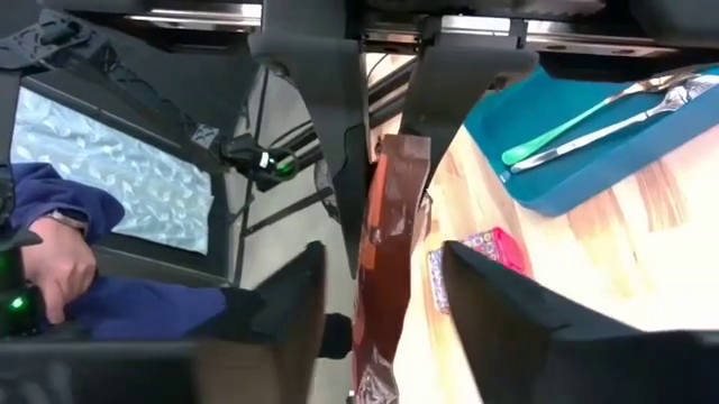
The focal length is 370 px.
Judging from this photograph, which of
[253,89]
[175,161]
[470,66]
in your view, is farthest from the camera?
[253,89]

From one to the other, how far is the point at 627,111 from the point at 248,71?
3354 mm

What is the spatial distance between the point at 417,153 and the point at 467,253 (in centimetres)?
3.1

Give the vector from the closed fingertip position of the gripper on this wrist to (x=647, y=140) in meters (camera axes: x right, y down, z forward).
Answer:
(0.224, -0.066, 0.182)

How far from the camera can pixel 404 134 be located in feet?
0.349

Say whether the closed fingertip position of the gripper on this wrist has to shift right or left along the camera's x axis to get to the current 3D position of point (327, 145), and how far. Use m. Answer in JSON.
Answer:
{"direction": "left", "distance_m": 0.019}

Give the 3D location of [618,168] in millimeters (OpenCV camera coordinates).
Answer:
(226, -27, 313)

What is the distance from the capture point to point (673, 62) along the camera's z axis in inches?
4.36

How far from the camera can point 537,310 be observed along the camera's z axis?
68 millimetres

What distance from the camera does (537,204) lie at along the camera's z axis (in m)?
0.328

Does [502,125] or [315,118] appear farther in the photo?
[502,125]

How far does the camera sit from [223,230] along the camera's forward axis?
8.146 feet

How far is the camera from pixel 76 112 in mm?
2153

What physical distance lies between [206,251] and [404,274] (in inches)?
93.97

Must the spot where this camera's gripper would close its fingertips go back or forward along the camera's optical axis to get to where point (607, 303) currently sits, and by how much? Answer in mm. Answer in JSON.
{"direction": "forward", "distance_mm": 195}

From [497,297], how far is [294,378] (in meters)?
0.046

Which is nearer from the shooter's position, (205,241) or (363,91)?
(363,91)

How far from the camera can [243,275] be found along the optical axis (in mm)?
2260

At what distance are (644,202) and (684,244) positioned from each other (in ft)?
0.145

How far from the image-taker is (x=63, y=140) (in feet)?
6.496

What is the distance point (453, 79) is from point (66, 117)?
2.646 metres

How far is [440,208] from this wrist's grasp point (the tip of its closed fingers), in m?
0.357

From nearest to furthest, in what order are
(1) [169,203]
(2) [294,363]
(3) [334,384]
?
(2) [294,363] → (3) [334,384] → (1) [169,203]

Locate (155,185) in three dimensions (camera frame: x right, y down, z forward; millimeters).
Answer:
(-1253, -91, 2266)

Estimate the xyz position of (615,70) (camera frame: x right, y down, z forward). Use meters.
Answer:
(0.094, -0.048, 0.132)

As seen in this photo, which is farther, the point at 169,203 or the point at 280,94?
the point at 280,94

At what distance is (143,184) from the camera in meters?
2.198
